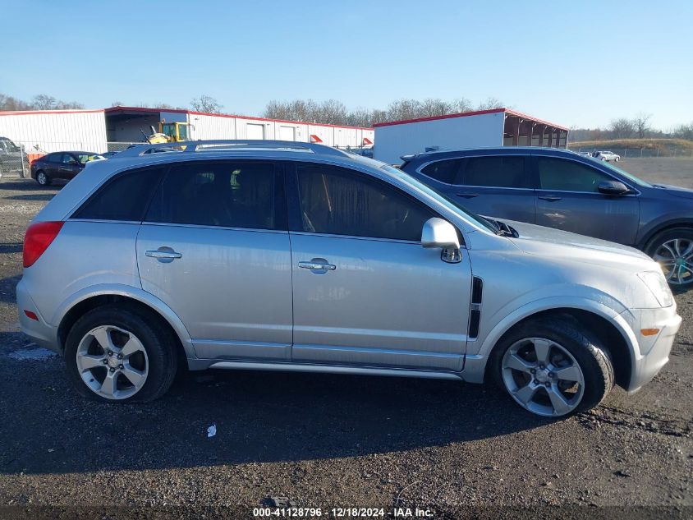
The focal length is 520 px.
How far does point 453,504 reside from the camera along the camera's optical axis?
2.80 metres

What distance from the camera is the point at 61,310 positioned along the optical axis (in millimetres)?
3787

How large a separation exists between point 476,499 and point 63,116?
4263 centimetres

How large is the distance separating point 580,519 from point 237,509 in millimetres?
1772

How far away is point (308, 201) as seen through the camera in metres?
3.76

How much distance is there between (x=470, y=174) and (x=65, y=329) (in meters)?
5.48

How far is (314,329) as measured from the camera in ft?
12.0

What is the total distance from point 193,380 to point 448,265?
7.64 ft

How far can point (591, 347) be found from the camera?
3.48 meters

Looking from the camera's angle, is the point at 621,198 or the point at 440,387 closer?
the point at 440,387

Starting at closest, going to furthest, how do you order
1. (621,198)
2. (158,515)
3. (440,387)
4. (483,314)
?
(158,515)
(483,314)
(440,387)
(621,198)

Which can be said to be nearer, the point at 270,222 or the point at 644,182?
the point at 270,222

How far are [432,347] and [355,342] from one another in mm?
528

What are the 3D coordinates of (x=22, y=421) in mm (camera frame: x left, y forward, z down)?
(2252, 3651, 1125)

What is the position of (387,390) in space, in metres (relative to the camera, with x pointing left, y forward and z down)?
(-0.32, 4.16, 1.04)

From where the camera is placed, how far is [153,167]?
3.88m

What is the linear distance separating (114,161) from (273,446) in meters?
2.39

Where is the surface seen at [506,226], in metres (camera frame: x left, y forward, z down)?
(-1.31, 4.30, -0.28)

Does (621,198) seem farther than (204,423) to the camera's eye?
Yes

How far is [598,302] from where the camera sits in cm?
346

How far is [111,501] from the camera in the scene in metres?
2.84

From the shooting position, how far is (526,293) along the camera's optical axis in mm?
3493

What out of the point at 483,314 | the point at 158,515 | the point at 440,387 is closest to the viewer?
the point at 158,515
